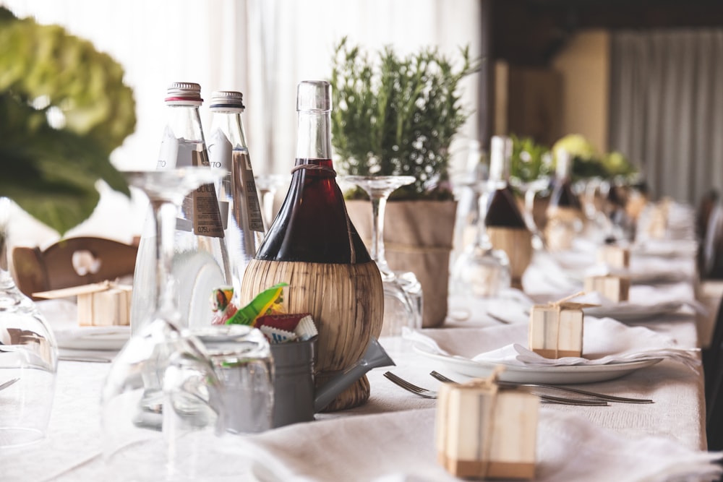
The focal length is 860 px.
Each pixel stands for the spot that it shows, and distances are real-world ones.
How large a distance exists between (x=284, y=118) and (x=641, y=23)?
630 centimetres

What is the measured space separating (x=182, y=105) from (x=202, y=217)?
0.11 m

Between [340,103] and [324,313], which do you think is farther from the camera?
[340,103]

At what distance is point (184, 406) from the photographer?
0.59 meters

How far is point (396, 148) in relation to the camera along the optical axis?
1.22 m

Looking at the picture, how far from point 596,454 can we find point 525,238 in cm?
117

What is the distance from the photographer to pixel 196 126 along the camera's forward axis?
0.80 metres

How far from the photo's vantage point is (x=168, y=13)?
2852mm

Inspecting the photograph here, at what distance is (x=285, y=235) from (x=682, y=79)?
368 inches

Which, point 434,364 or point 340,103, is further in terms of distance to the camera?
point 340,103

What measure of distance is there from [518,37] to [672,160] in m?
2.72

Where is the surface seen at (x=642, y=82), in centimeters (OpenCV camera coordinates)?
(303, -172, 927)

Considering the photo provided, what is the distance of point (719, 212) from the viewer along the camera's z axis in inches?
193

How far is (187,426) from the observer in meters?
0.60

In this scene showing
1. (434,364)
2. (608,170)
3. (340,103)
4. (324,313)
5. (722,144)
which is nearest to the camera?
(324,313)

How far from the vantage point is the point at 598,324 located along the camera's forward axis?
3.63 feet

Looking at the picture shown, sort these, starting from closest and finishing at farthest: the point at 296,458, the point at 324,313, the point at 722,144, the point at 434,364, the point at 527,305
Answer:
the point at 296,458 < the point at 324,313 < the point at 434,364 < the point at 527,305 < the point at 722,144

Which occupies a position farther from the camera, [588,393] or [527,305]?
[527,305]

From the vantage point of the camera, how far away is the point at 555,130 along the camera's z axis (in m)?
8.78

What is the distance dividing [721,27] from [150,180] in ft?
30.9

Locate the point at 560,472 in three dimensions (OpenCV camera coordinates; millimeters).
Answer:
(135, 157, 583)

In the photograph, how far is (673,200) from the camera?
9078 mm

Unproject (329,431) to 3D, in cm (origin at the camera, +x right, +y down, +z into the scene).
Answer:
(-2, 14, 61)
